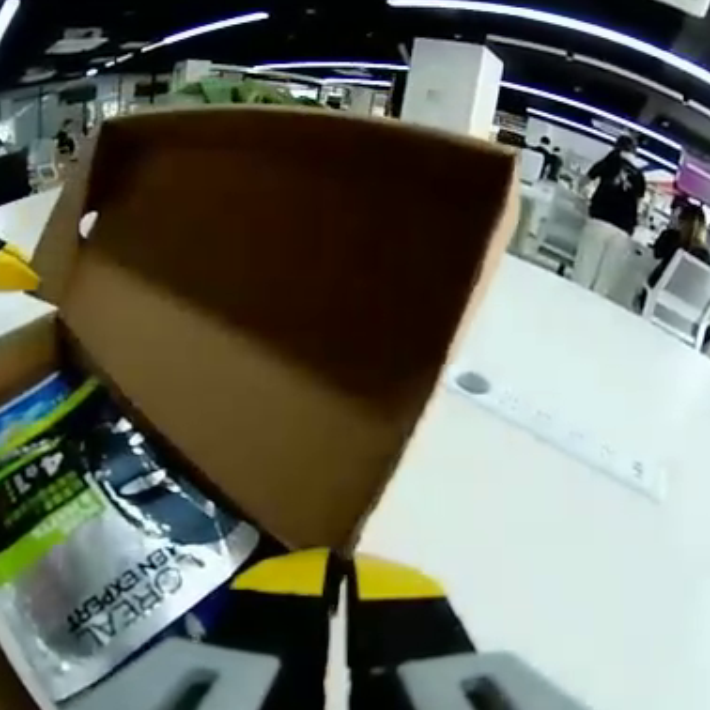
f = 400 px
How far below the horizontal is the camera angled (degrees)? Approximately 34 degrees
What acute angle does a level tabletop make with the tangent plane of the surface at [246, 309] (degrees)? Approximately 59 degrees
